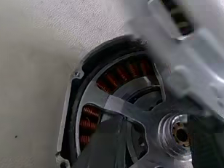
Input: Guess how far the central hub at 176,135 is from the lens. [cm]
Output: It's about 11.3cm away.
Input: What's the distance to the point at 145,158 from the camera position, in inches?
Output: 4.3in.
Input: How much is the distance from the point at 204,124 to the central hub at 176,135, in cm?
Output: roughly 3.0cm
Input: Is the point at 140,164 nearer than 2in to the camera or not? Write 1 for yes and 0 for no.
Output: 0
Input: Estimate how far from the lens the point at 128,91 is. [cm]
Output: Roughly 12.2cm from the viewpoint.
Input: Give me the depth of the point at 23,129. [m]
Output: I'd say 0.106m.
